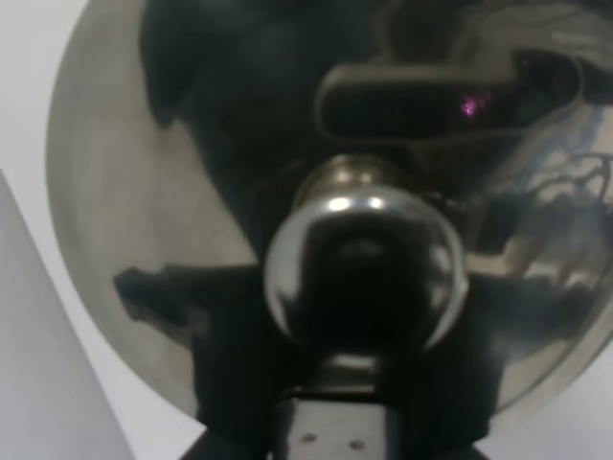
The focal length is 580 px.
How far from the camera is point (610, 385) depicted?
182 mm

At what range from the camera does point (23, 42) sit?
257 millimetres

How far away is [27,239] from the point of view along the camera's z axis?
0.32 m

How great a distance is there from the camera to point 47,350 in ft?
1.09

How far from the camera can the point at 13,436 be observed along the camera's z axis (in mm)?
332

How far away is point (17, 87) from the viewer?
0.879 ft

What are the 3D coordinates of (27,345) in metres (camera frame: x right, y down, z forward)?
(-0.157, 0.067, 0.333)

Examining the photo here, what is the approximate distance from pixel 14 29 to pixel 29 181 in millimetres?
72

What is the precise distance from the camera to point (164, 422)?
0.30 meters

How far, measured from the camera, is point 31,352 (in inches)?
13.15

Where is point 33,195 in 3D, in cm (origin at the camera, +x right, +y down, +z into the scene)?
(-13.5, -1.6, 29.2)

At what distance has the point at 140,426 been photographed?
31.8cm

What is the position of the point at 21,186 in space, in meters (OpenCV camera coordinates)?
(-0.141, -0.021, 0.292)
